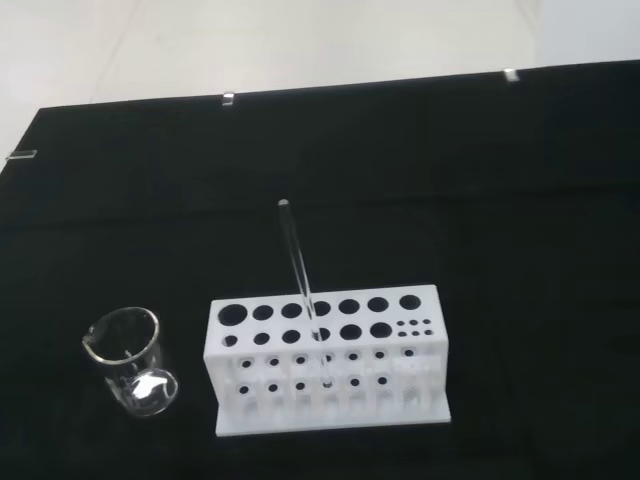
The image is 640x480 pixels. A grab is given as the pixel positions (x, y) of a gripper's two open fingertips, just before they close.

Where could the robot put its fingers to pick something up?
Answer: [[84, 373], [173, 331]]

